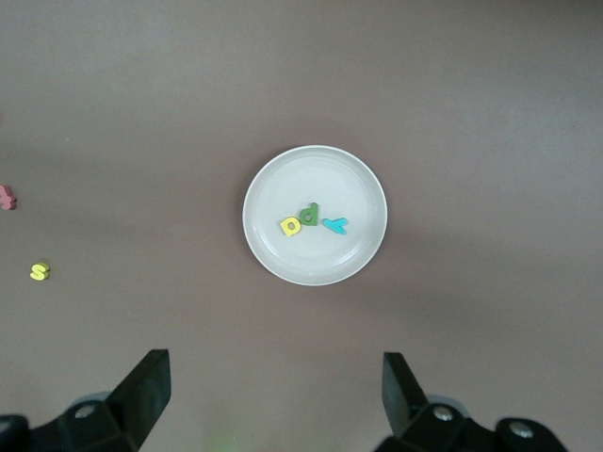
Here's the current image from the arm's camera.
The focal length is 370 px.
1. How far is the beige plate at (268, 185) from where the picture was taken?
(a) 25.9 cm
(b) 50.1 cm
b
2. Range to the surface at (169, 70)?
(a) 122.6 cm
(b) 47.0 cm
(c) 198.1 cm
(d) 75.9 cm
b
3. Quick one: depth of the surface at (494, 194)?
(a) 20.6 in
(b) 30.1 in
a
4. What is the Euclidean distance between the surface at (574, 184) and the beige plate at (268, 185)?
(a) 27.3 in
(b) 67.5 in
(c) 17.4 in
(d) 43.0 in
c
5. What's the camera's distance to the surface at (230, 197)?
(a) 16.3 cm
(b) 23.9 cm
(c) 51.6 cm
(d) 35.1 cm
c
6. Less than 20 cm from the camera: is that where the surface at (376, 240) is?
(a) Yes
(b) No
b
